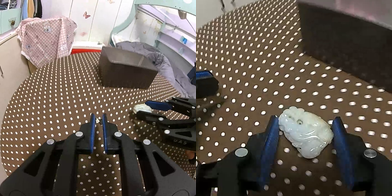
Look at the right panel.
spatial distance the dark box @ <366, 53> to the pale green jade pendant @ <305, 136>	8.6 centimetres
the pale green jade pendant @ <305, 136> real width	2.8 centimetres
foreground pick, the dark box @ <366, 53> vs the dotted desk @ <277, 69>	the dark box
